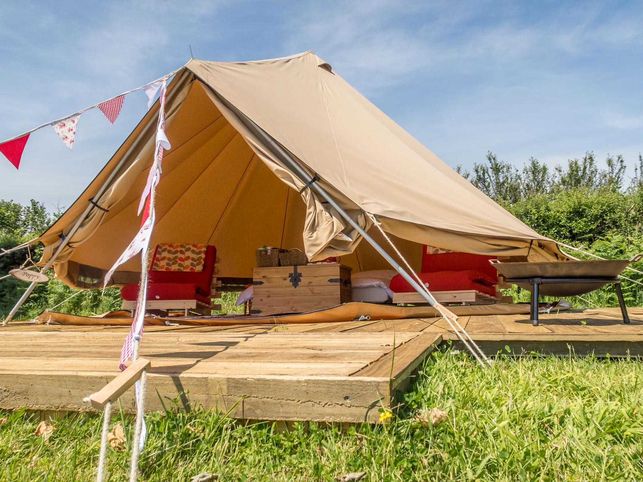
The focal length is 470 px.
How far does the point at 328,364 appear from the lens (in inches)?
55.3

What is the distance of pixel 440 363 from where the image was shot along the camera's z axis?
5.91 feet

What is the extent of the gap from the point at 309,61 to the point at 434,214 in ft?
6.97

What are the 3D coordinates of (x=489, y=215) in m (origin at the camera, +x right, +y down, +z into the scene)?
(1.22, -0.18, 3.38)

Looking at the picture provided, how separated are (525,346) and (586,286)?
60 cm

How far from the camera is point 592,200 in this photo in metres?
7.78

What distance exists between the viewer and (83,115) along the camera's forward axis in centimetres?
293

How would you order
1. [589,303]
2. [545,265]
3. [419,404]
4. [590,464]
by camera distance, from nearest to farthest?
[590,464], [419,404], [545,265], [589,303]

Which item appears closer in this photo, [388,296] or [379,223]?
[379,223]

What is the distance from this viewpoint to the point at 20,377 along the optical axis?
4.53ft

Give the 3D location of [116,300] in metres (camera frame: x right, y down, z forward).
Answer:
(-3.11, 0.90, 7.22)

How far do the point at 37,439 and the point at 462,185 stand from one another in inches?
144

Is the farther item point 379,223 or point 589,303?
point 589,303

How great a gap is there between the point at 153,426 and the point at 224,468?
0.81 feet

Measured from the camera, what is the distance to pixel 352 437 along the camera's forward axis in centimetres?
116

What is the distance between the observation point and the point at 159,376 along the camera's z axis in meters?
1.31

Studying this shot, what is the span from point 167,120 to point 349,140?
1310 millimetres

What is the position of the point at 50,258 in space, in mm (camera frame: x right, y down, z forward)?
(-2024, 128, 3574)

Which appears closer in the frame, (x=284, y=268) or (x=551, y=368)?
(x=551, y=368)

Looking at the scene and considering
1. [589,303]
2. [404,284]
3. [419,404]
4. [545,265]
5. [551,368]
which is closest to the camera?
[419,404]

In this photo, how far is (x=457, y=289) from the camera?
12.7 feet

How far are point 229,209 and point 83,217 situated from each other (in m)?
2.31

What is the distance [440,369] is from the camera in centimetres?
173
